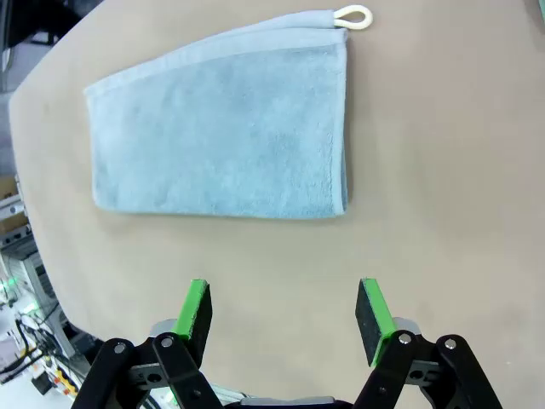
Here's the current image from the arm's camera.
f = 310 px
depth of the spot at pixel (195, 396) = 2.9 inches.
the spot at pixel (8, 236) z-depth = 83.8 inches.
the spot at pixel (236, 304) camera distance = 13.9 inches.
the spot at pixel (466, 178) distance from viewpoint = 8.3 inches.
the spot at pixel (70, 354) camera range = 49.4 inches.
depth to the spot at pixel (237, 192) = 12.0 inches.
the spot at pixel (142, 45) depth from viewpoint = 11.9 inches.
